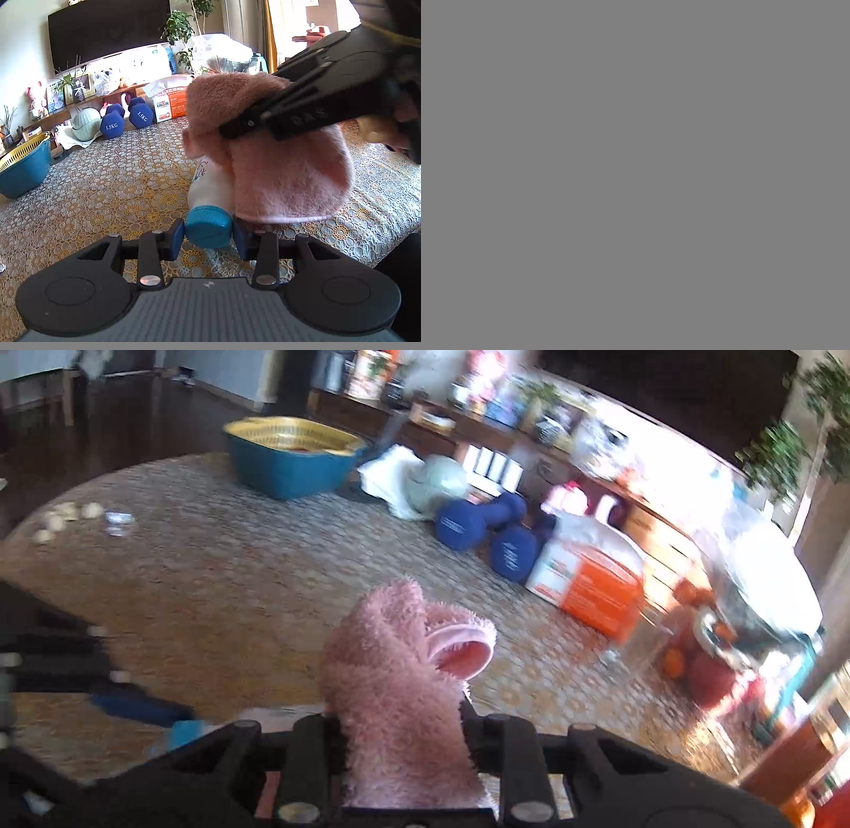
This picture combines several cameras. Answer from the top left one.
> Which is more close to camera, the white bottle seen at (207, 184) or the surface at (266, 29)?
The white bottle seen at (207, 184)
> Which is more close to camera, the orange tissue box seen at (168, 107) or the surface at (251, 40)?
The orange tissue box seen at (168, 107)
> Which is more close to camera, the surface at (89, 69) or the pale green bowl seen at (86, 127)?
The pale green bowl seen at (86, 127)
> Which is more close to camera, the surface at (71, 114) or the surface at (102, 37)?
The surface at (102, 37)
